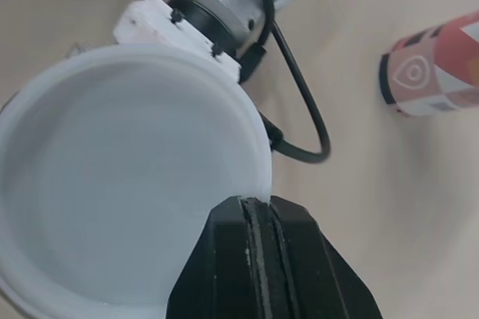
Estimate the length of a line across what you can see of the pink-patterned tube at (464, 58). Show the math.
True size ≈ 6.2 cm
Edges: (457, 18), (472, 105)
Size in the image = √((472 - 457)² + (105 - 18)²) = 88 px
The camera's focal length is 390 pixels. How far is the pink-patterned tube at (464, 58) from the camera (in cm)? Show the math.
Depth = focal length × true size / size in the image = 390 × 6.2 / 88 = 27.5 cm
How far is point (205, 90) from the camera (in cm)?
9.8
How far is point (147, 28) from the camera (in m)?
0.17
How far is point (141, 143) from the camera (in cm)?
10.1
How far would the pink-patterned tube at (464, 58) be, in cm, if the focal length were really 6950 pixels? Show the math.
Depth = focal length × true size / size in the image = 6950 × 6.2 / 88 = 489.7 cm
